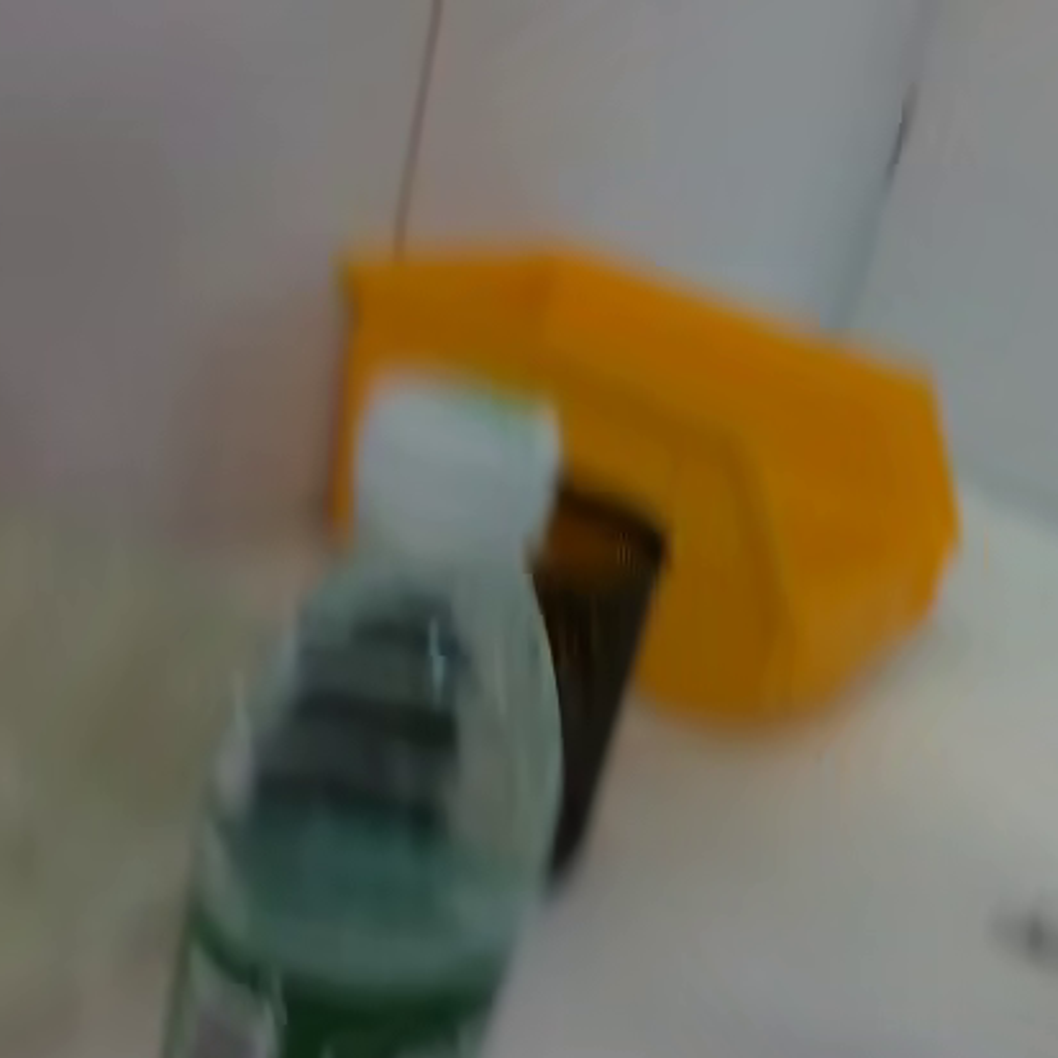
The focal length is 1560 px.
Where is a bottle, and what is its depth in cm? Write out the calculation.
Location: (385, 808)
Opposite edges: (216, 789), (547, 855)
Apparent span = √((547 - 216)² + (855 - 789)²) = 338 px
True span ≈ 5.8 cm
Distance = focal length · true span / apparent span = 1560 · 5.8 / 338 = 26.8 cm
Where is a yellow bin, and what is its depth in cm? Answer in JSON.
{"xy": [790, 467], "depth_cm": 63.0}
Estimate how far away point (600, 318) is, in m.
0.663
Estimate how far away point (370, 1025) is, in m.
0.261
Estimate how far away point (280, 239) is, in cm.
54.5
